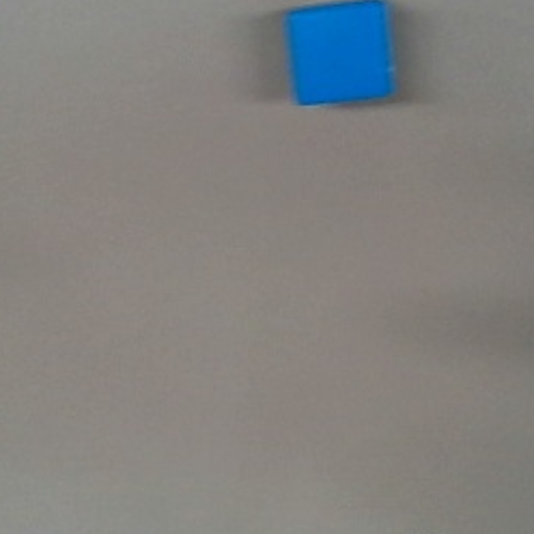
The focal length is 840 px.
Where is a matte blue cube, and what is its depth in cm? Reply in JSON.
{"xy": [339, 41], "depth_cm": 42.9}
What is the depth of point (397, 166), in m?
0.49
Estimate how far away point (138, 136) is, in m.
0.51
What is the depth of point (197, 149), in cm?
50.7
